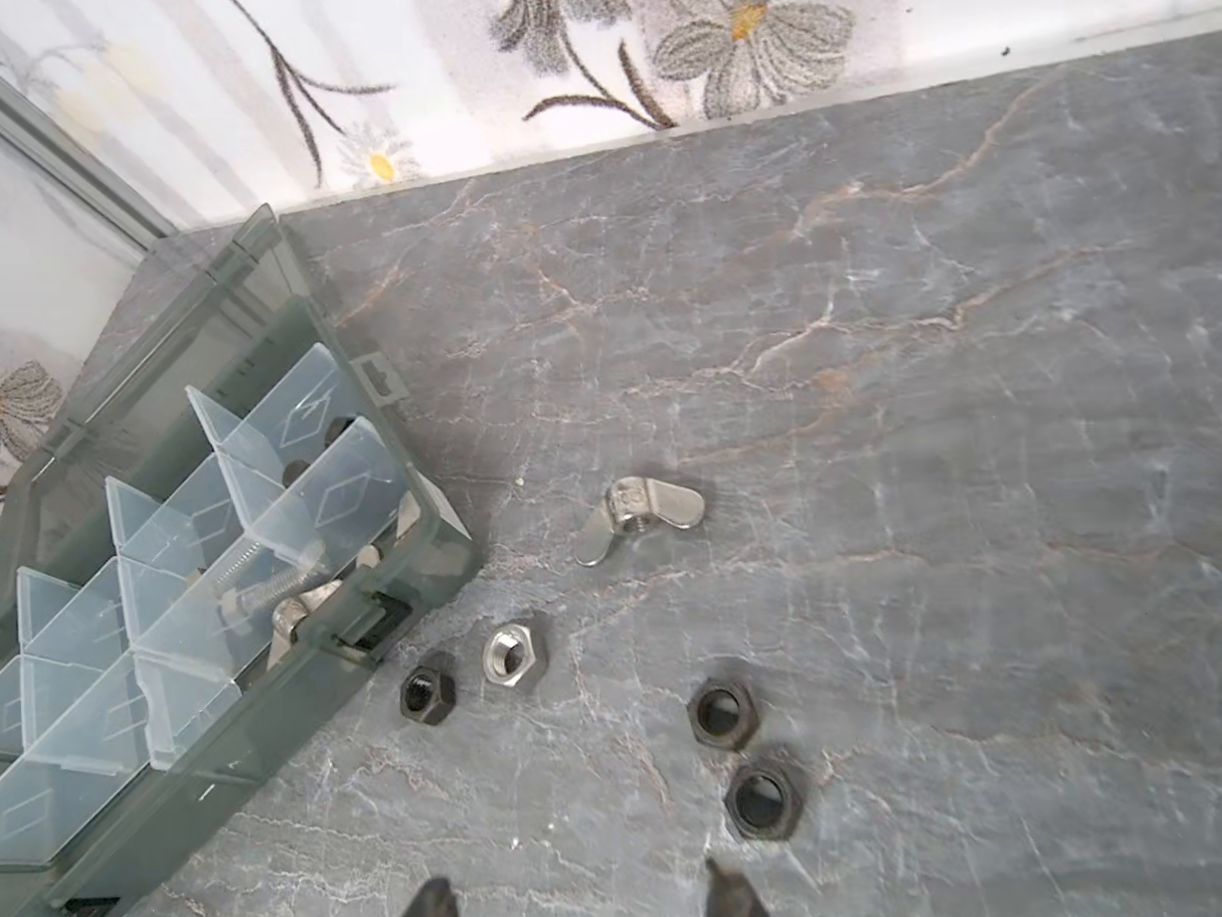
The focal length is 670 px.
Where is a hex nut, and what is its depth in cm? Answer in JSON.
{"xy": [763, 789], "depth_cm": 21.6}
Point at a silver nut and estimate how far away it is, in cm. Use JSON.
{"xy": [510, 656], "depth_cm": 28.3}
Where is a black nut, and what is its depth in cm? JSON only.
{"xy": [723, 714], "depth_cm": 23.3}
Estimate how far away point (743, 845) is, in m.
0.217
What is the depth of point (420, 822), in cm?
27.4
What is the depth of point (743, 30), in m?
0.342
